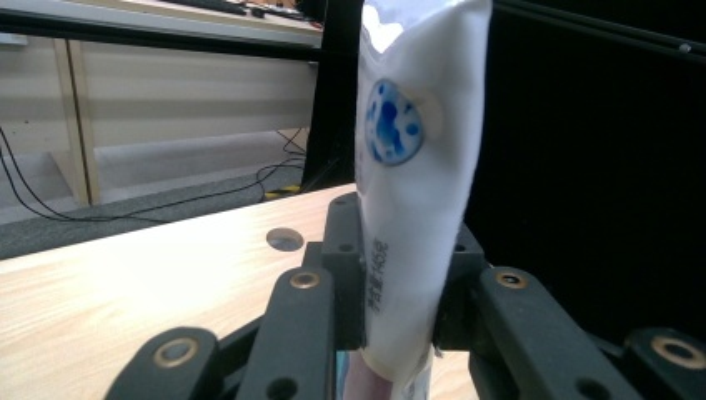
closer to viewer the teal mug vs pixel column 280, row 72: not in the image
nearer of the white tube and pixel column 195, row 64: the white tube
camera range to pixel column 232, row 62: 1.5 m
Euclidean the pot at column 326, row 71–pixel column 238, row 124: not in view
